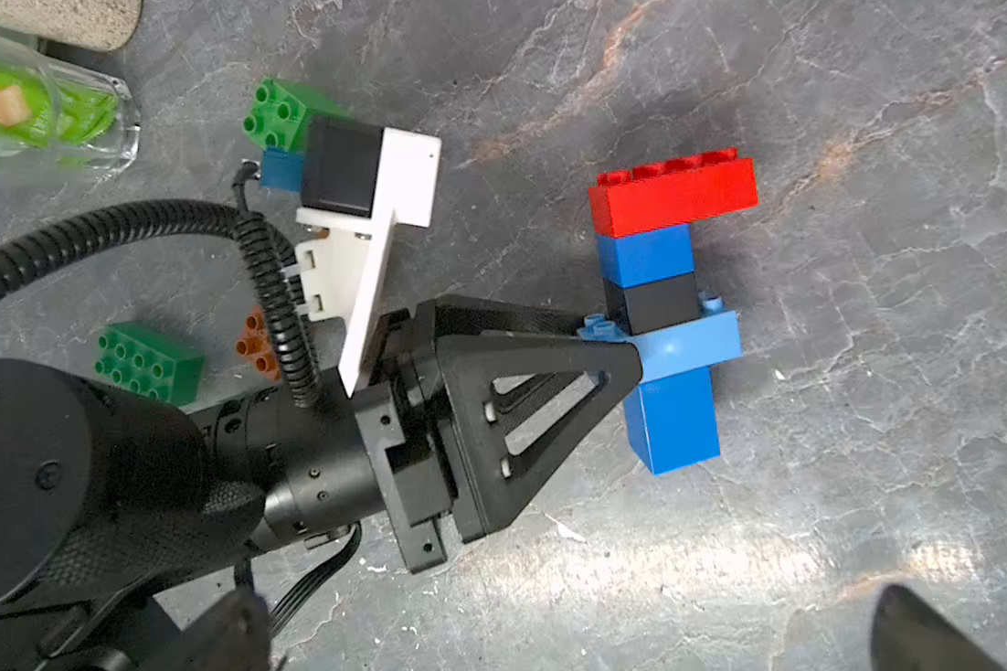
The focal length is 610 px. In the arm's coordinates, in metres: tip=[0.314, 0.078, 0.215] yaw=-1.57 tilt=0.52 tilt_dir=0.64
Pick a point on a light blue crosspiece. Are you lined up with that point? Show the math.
Light blue crosspiece: pixel (691, 348)
Spot straight below the gripper: (708, 375)
Gap right in the picture ≈ -0.007 m
Gap up in the picture ≈ 0.011 m
Picture right, in the arm's axes = (cos(yaw), sin(yaw)) = (cos(-1.57), sin(-1.57)) = (0.001, -1.000)
Picture up, in the arm's axes = (-sin(yaw), cos(yaw)) = (1.000, 0.001)
Move = gap right × picture right + gap up × picture up = -0.007 × (0.001, -1.000) + 0.011 × (1.000, 0.001) = (0.011, 0.007) m
New position = tip + move = (0.314, 0.078) + (0.011, 0.007) = (0.325, 0.085) m
Distance to move = √(0.011² + 0.007²) = 0.013 m
Lined up (within 0.02 m)? 0.013 < 0.02, so yes
